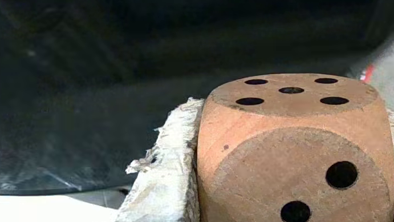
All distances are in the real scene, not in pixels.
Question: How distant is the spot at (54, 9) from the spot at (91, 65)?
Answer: 8.4 cm

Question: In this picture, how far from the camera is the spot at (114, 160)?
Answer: 35.0 cm

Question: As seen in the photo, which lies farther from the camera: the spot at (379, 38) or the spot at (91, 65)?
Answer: the spot at (91, 65)

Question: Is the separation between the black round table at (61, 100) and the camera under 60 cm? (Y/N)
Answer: Y

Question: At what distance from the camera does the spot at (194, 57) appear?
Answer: 37.2 cm

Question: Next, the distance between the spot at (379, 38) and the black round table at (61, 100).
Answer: 31.7 cm

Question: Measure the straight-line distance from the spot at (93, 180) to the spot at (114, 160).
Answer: 2.6 cm

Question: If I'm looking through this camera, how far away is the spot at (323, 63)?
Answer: 34.3 cm

